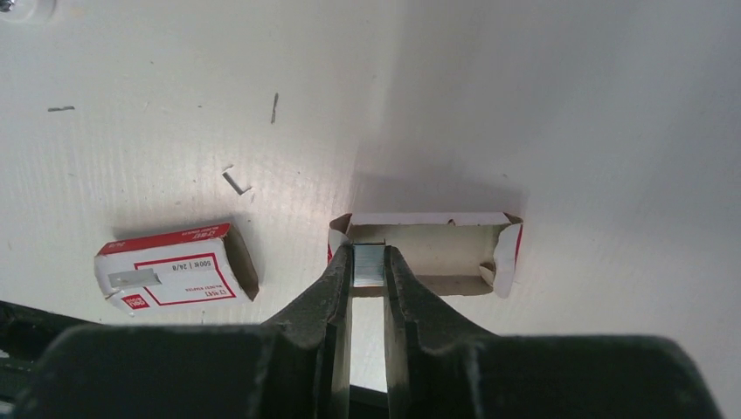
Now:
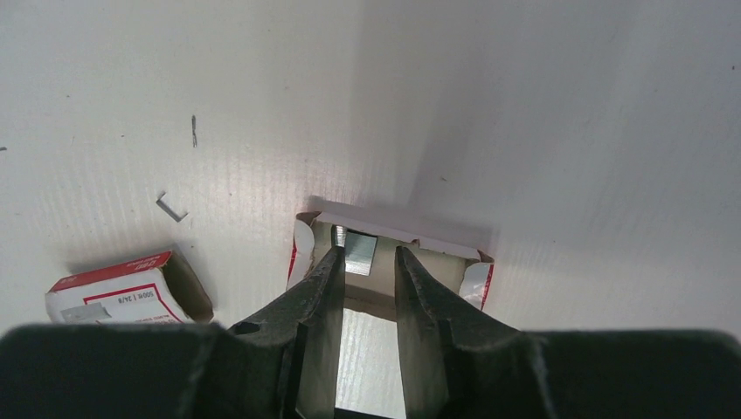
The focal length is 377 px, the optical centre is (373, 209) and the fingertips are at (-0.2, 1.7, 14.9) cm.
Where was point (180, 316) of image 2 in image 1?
[234, 287]
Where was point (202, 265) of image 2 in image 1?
[255, 240]
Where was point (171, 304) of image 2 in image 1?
[228, 274]
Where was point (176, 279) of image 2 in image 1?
[232, 251]
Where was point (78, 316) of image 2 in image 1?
[126, 281]
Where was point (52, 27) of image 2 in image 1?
out of view
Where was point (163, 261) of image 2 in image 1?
[223, 232]
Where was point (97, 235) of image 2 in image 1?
[152, 202]
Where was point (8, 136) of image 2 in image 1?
[78, 95]
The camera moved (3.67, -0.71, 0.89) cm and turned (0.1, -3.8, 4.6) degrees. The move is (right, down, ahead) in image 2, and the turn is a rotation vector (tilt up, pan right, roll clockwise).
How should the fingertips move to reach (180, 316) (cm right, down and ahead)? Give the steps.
Match in image 1: (234, 287)
Lens distortion: small
With the camera's turn undone = (234, 287) rotated by (-0.1, 3.8, -4.6) degrees = (268, 296)
Shift in x = 268 - 180 = 88 px
Pixels from centre = 268 - 373 = -105 px
Depth = (focal length × move right - pixels from centre × move ahead) / shift = (377 × 3.67 - (-105) × 0.89) / 88 = (1383.59 - (-93.45)) / 88 = 1477.04 / 88 = 16.8 cm
Right of the camera ≈ -8.8 cm
Down from the camera ≈ 4.8 cm
From the fingertips = (right, down, depth) - fingertips = (-8.8, 4.8, 16.8) - (-0.2, 1.7, 14.9) = (-8.6, 3.1, 1.9) cm
Between the fingers? no
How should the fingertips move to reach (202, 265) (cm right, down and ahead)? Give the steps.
Match in image 1: (255, 240)
Lens distortion: small
With the camera's turn undone = (255, 240) rotated by (-0.1, 3.8, -4.6) degrees = (285, 248)
Shift in x = 285 - 202 = 83 px
Pixels from centre = 285 - 373 = -88 px
Depth = (focal length × move right - pixels from centre × move ahead) / shift = (377 × 3.67 - (-88) × 0.89) / 83 = (1383.59 - (-78.32)) / 83 = 1461.91 / 83 = 17.6 cm
Right of the camera = (x - centre x) × depth / focal length = (202 - 373) × 17.6 / 377 = -8.0 cm
Down from the camera = (y - centre y) × depth / focal length = (265 - 209) × 17.6 / 377 = 2.6 cm
From the fingertips = (right, down, depth) - fingertips = (-8.0, 2.6, 17.6) - (-0.2, 1.7, 14.9) = (-7.8, 0.9, 2.7) cm
Between the fingers? no
